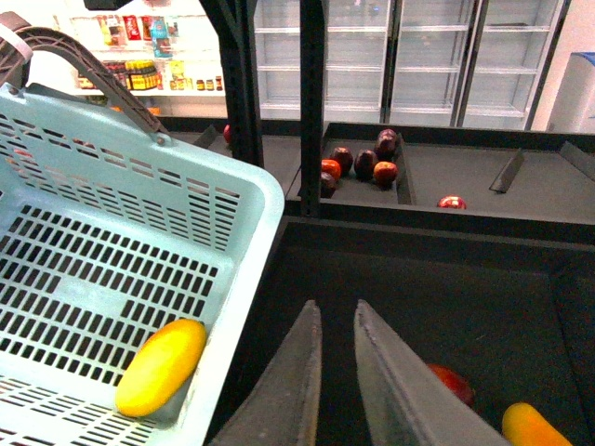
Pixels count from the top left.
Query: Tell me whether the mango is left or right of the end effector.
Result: Left
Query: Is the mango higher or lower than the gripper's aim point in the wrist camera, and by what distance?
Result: Down by 244 mm
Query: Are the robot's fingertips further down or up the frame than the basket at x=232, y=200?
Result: Down
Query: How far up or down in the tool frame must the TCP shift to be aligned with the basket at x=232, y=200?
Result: Down by 92 mm
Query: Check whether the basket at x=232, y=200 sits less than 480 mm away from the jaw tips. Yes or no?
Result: Yes
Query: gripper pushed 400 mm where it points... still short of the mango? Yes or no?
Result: No
